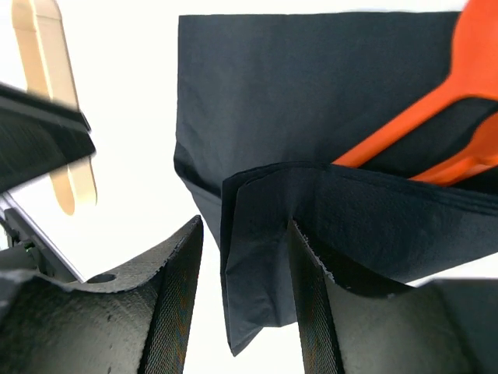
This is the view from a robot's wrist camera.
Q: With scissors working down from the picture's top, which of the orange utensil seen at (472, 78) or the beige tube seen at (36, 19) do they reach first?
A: the beige tube
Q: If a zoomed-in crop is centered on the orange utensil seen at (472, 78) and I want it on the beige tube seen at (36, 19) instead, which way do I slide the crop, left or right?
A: left
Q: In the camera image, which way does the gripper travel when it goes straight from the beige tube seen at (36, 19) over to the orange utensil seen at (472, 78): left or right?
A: right
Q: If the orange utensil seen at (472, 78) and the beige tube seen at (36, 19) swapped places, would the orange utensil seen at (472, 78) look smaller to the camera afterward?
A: yes
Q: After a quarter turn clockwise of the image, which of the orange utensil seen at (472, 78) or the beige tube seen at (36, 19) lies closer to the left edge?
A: the orange utensil
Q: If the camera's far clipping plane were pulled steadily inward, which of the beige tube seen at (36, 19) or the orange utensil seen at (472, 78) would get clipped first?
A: the beige tube
